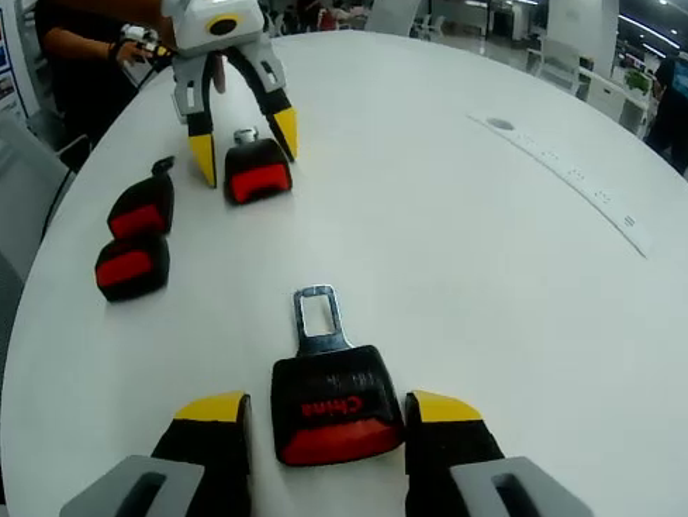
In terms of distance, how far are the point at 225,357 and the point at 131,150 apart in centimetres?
40.6

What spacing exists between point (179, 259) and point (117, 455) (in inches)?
5.37

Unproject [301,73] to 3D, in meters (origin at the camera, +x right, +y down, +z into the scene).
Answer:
(-0.081, -0.396, 0.546)

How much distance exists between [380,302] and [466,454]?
10.1 centimetres

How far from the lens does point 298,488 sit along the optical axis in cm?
9.5

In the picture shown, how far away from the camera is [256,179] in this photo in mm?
215

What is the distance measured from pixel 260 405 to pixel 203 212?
0.541 ft

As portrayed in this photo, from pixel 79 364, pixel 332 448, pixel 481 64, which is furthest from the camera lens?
pixel 481 64

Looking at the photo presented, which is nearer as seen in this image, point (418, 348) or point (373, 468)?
point (373, 468)

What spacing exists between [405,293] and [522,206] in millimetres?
147

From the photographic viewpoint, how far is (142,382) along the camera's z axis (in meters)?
0.12

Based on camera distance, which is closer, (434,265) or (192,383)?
(192,383)

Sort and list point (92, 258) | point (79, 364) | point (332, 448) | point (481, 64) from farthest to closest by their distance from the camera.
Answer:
point (481, 64)
point (92, 258)
point (79, 364)
point (332, 448)

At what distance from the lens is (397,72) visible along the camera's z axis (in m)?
0.54

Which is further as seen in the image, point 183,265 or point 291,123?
point 291,123

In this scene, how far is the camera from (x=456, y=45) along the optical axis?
3.76m

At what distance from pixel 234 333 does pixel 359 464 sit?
0.301ft

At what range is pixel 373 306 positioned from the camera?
0.16 meters

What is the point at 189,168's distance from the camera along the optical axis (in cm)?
27.9

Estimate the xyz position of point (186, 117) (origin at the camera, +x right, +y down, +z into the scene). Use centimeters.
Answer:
(-13.8, -12.8, 21.8)

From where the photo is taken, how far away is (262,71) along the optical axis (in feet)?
0.73

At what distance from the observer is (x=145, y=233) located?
17.3 centimetres

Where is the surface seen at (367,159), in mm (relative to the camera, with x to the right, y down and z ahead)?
(23, -92, 268)
